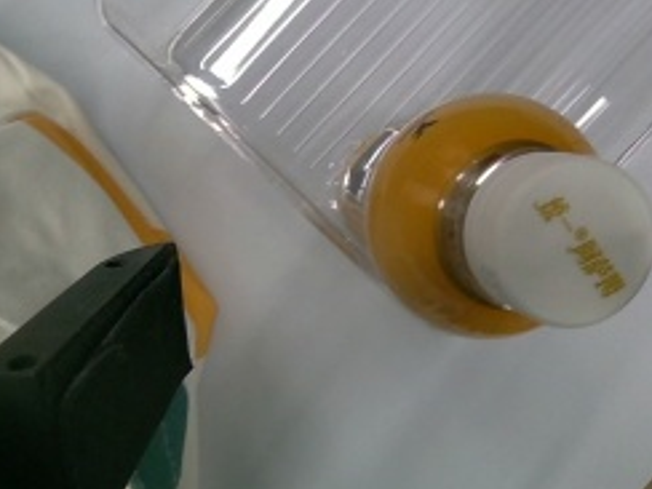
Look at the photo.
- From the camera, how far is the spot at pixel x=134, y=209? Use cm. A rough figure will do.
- Maybe 24 centimetres.
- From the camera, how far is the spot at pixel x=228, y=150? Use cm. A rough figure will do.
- Maybe 25 centimetres.
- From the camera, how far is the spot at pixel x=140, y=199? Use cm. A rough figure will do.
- Maybe 25 centimetres.
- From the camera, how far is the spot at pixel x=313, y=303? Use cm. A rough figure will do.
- Maybe 26 centimetres.
